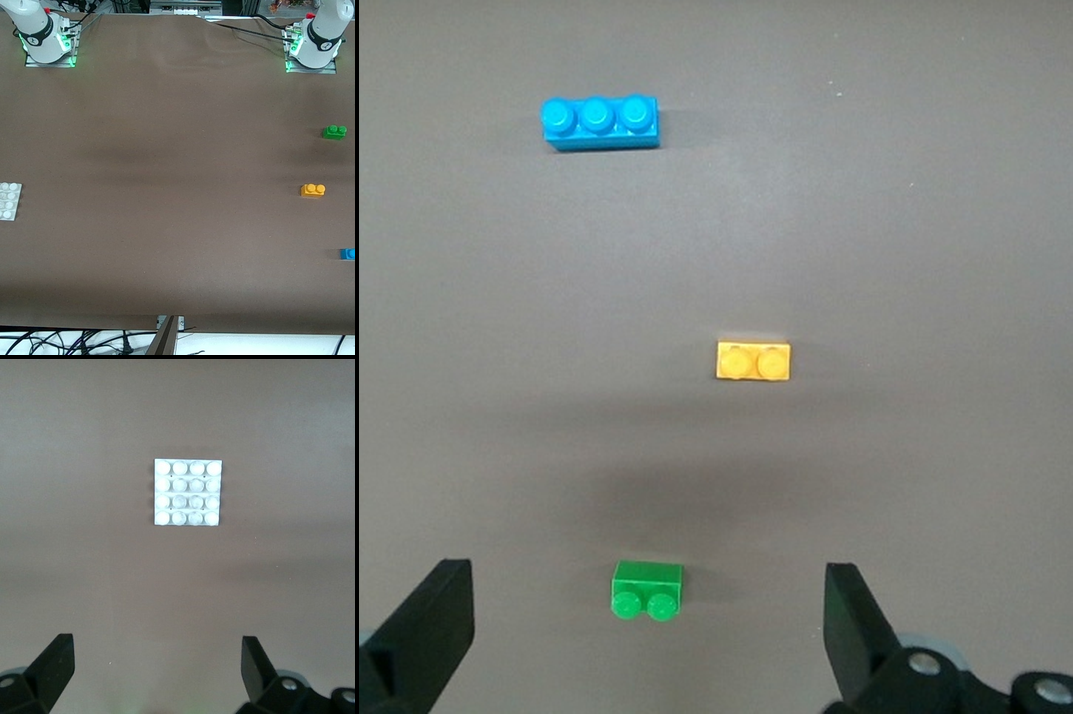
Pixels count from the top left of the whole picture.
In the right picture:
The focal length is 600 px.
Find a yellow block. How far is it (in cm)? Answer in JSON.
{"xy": [754, 361], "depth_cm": 51.1}
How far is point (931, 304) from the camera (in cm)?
54.5
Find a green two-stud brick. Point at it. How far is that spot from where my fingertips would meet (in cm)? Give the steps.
Where the fingertips would meet: pixel (651, 576), depth ≈ 16.4 cm
Green two-stud brick: pixel (649, 590), depth ≈ 54.5 cm
Ahead = object depth − fingertip depth = 54.5 − 16.4 = 38.1 cm
Right of the fingertips ≈ -2.6 cm
Down from the fingertips ≈ 15.7 cm
Straight-line distance = √(ahead² + right² + down²) = √(38.1² + (-2.6)² + 15.7²) = 41.3 cm
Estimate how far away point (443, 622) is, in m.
0.133
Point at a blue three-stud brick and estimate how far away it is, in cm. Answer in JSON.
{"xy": [600, 123], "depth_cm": 48.4}
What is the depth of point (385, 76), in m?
0.523
